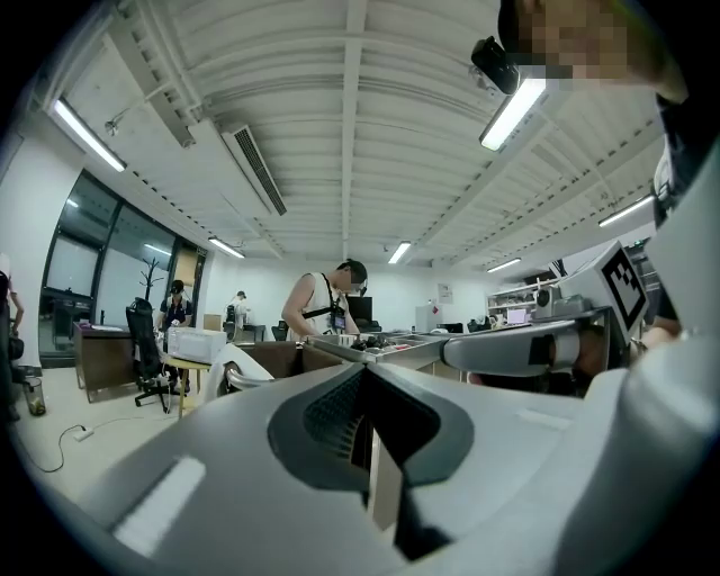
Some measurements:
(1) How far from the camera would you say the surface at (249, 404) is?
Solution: Approximately 5.4 centimetres
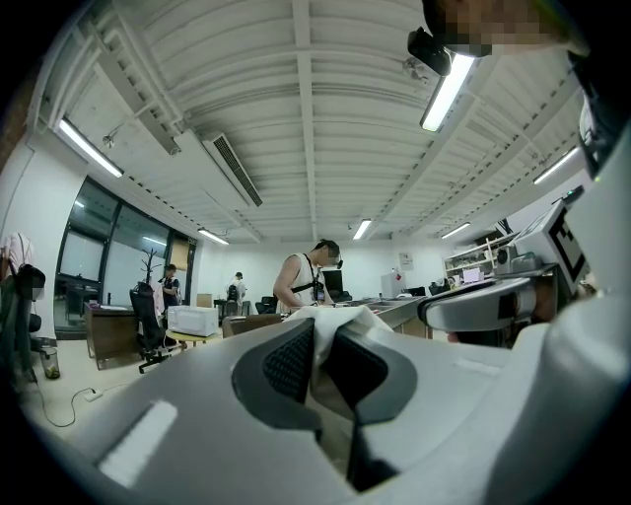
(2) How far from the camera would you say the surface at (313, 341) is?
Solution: Approximately 9.5 centimetres
